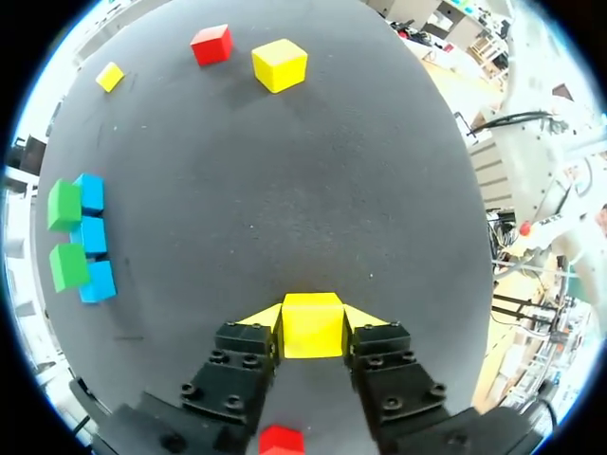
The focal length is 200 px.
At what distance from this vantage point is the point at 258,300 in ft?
0.392

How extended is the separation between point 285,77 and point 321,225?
0.113 meters

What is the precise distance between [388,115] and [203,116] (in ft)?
0.489

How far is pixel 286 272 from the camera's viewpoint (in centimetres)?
12.3

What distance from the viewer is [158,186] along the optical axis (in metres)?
0.112

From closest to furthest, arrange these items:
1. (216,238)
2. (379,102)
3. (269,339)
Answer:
(269,339)
(216,238)
(379,102)

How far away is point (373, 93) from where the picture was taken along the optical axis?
0.451 feet

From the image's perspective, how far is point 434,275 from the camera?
0.138m

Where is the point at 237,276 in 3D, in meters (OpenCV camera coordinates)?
(-0.047, 0.028, 0.118)

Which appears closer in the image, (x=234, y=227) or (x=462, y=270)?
(x=234, y=227)

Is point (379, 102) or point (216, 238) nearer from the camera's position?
point (216, 238)

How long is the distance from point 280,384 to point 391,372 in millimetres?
108

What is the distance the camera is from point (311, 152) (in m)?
0.128

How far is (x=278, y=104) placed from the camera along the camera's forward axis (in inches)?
4.95

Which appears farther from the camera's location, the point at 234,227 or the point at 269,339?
the point at 234,227

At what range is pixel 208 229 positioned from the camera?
117mm

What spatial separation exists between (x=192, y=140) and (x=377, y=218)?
0.480 ft

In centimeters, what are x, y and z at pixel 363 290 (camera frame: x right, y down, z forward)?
(3.5, 4.0, 12.9)

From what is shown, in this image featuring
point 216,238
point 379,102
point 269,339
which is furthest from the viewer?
point 379,102

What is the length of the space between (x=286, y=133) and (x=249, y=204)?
5.6 centimetres

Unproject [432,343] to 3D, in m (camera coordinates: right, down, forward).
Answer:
(0.109, 0.102, 0.137)

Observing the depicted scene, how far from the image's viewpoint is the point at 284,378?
119mm

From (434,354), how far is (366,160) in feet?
0.612
